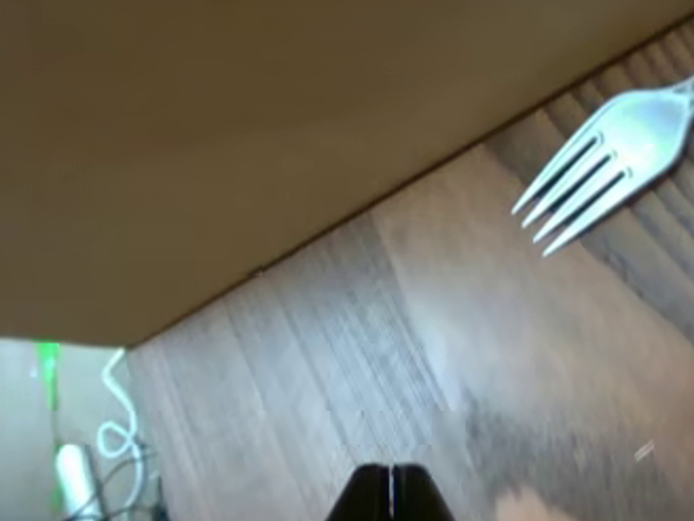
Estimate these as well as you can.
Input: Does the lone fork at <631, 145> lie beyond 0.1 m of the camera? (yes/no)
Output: yes
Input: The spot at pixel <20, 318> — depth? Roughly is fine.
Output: roughly 0.26 m
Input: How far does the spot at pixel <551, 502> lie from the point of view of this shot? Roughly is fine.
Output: roughly 0.22 m
